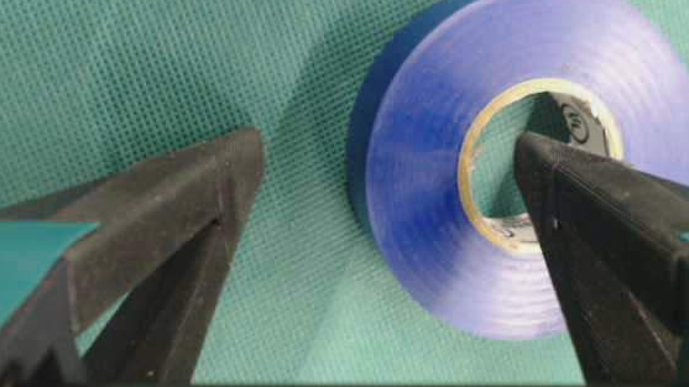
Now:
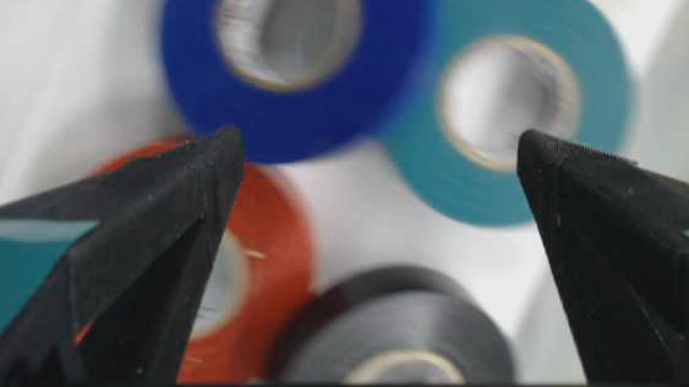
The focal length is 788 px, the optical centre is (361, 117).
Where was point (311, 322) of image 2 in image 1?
out of view
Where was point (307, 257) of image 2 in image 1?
out of view
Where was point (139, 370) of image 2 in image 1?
on the gripper
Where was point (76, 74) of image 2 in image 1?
out of view
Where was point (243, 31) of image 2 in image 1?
out of view
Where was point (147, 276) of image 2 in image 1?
on the gripper
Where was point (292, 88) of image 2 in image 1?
out of view
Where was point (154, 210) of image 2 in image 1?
on the gripper
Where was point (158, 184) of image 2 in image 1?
on the gripper
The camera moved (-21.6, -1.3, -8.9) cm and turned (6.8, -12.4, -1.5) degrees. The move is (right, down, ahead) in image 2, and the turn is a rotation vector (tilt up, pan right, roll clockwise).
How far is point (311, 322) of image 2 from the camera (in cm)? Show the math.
In image 1: out of view, so can't triangulate
Estimated depth ≈ 20.6 cm
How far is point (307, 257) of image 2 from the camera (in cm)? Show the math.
In image 1: out of view, so can't triangulate
Estimated depth ≈ 21.6 cm
